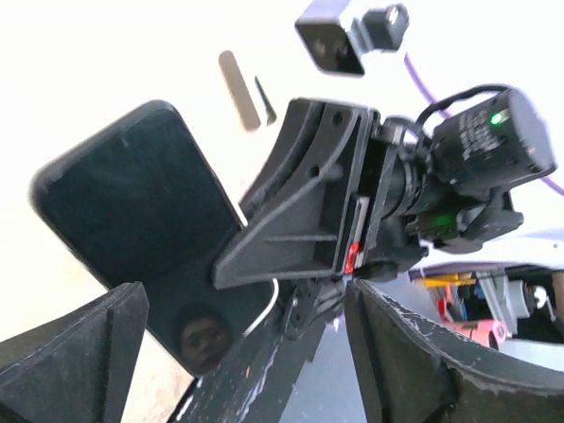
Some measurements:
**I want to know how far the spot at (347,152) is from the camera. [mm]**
It's roughly 234 mm from the lens.

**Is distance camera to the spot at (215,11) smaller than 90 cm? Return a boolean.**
true

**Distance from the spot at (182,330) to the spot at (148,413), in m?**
approx 0.157 m

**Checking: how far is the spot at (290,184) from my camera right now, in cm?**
I'd estimate 23.0 cm.

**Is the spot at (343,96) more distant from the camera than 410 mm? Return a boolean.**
true

